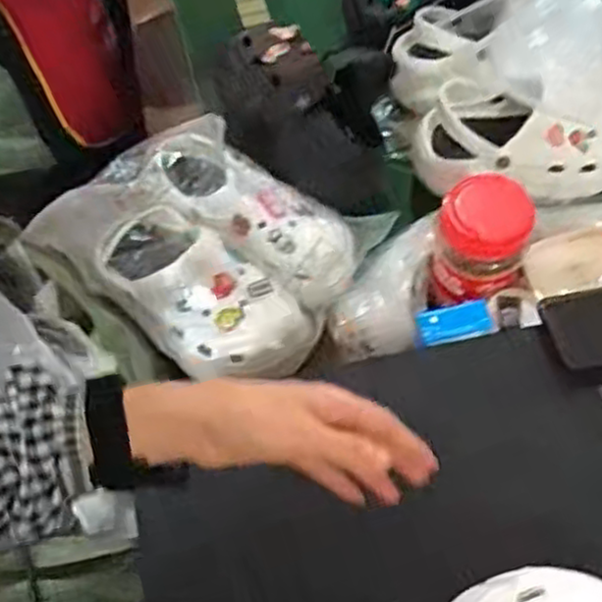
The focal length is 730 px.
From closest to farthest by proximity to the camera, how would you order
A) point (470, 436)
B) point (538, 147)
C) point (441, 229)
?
point (470, 436) < point (441, 229) < point (538, 147)

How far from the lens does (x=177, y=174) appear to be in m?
0.78

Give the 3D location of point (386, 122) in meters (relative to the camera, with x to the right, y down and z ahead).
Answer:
(0.101, -0.203, 0.873)

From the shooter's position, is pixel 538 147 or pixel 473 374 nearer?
pixel 473 374

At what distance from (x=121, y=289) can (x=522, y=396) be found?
0.40 metres

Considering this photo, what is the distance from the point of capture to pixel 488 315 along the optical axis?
0.67 meters

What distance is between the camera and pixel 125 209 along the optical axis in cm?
76.4

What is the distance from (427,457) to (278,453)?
3.77 inches

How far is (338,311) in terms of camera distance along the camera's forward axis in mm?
750

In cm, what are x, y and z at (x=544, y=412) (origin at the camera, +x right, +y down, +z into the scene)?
(21.2, 9.9, 61.9)

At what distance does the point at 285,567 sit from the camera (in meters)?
0.66

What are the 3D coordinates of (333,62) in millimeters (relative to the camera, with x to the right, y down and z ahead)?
(35, -242, 785)

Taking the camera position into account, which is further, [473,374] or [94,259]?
[94,259]

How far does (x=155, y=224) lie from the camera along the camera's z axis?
75.6 cm

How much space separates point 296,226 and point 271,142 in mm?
123

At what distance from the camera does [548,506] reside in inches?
23.85

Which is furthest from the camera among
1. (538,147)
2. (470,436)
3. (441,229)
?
(538,147)

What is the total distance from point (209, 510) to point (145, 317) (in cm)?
20.1

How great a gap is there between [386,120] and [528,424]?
44.2 cm

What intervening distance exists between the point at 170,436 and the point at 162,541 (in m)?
0.29

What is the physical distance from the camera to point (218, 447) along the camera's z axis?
16.54 inches

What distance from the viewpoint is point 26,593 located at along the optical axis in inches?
23.73
